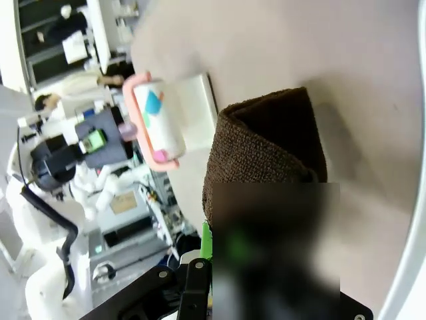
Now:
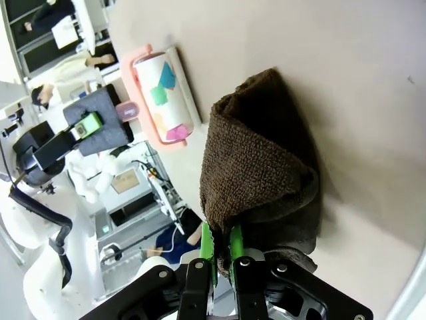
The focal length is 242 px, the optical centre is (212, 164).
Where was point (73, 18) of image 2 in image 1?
[84, 34]
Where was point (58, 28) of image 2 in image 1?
[69, 42]
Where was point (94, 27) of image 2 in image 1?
[109, 45]
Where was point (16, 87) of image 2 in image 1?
[22, 96]
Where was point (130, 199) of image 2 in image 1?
[125, 221]
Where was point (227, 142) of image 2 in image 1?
moved
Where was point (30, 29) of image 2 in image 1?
[42, 40]
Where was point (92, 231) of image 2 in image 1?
[85, 250]
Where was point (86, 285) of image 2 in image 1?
[75, 301]
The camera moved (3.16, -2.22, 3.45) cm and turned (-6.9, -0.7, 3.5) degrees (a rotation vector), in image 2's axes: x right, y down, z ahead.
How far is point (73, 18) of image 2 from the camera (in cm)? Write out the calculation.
Match in image 1: (84, 34)
Lens distortion: too large to triangulate
Estimated depth ≈ 299.5 cm
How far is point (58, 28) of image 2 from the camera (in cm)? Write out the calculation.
Match in image 1: (69, 42)
Lens distortion: too large to triangulate
Estimated depth ≈ 294.1 cm
